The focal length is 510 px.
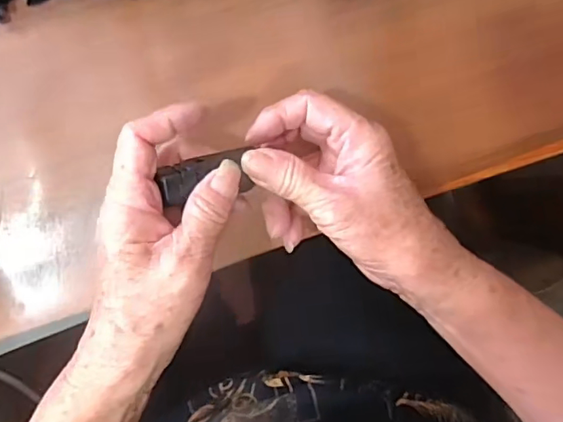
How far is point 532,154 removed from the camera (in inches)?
14.04

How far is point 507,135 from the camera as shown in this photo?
353 mm

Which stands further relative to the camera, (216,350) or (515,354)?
(216,350)

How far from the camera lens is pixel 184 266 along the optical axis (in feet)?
0.793

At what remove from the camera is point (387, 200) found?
26.4 centimetres

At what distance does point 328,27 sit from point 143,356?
22.5 centimetres

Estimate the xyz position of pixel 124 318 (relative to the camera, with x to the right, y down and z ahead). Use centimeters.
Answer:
(-7.2, 4.9, 24.1)

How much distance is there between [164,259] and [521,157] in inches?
9.95

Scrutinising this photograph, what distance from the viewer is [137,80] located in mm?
324

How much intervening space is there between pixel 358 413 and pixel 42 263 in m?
0.244

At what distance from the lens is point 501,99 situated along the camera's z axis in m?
0.353

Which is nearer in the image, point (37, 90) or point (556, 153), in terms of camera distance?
point (37, 90)

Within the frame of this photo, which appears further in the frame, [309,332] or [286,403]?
[309,332]

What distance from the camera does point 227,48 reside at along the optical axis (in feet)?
1.071

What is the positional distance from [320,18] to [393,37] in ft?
0.167

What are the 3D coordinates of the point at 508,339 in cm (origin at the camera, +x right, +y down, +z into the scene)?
(11.7, 6.5, 28.2)

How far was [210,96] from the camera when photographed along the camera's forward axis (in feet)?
1.082

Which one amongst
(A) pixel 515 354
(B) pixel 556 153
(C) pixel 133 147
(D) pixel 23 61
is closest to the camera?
(C) pixel 133 147

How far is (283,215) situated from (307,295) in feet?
0.875

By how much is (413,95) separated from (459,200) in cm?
65.0

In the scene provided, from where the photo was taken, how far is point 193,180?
0.867 feet

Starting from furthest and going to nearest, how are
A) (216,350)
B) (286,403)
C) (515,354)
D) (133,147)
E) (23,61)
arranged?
1. (216,350)
2. (286,403)
3. (23,61)
4. (515,354)
5. (133,147)

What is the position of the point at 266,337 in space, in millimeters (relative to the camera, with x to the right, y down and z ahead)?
(-16, 123, 527)
